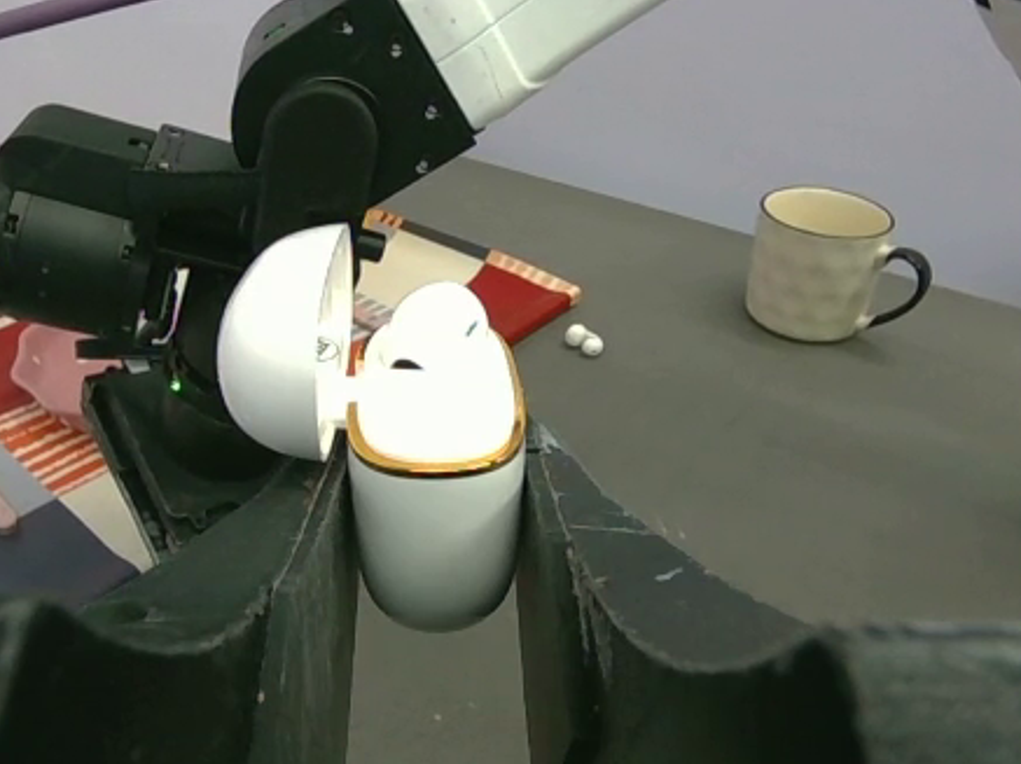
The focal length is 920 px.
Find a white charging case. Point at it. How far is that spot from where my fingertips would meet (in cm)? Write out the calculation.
Where the fingertips would meet: pixel (438, 441), depth ≈ 14.9 cm
White charging case: pixel (433, 428), depth ≈ 10.7 cm
Ahead = object depth - fingertip depth = 10.7 - 14.9 = -4.2 cm
Right of the fingertips ≈ -0.1 cm
Down from the fingertips ≈ -0.7 cm
Total distance = sqrt(ahead^2 + right^2 + down^2) = sqrt((-4.2)^2 + (-0.1)^2 + (-0.7)^2) = 4.3 cm
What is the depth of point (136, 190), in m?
0.281
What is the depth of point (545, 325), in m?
0.671
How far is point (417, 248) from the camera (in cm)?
76.4
